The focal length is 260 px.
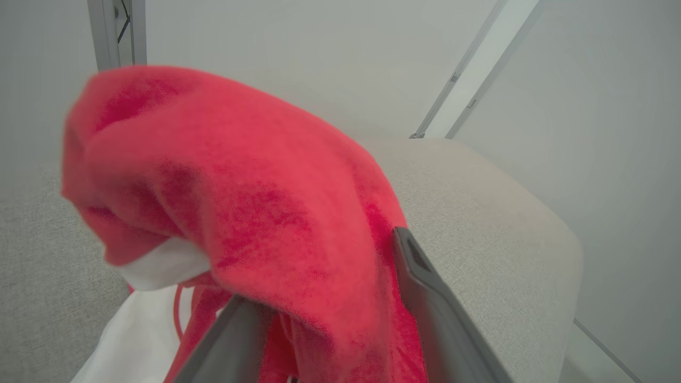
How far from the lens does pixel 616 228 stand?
27.41 inches

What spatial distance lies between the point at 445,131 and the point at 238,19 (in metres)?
0.885

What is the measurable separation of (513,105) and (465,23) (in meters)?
0.347

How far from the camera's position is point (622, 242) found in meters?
0.687

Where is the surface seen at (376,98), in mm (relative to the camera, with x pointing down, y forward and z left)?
(-350, 795, -110)

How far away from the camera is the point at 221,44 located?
19.14 inches

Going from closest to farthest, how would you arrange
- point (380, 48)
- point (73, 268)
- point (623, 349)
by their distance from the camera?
point (73, 268) → point (380, 48) → point (623, 349)

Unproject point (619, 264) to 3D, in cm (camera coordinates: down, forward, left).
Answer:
(14.3, 69.5, -77.6)

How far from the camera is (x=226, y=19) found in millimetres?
460

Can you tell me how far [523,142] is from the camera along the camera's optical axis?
851 millimetres

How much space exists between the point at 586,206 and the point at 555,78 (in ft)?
1.459

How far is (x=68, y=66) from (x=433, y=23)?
792 millimetres

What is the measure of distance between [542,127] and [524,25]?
0.374 meters

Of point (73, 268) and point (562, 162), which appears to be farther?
point (562, 162)

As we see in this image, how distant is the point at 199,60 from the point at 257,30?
126 mm

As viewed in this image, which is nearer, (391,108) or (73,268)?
(73,268)

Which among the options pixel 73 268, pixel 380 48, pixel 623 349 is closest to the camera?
pixel 73 268

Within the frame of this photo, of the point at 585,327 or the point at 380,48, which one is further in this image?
the point at 585,327

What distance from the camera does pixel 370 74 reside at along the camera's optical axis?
0.721 m

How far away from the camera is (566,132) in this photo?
2.760 feet

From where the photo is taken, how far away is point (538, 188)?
2.566 ft

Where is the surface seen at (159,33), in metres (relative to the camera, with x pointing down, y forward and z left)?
(-0.294, 0.414, 0.297)

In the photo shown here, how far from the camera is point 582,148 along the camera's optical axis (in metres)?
0.815
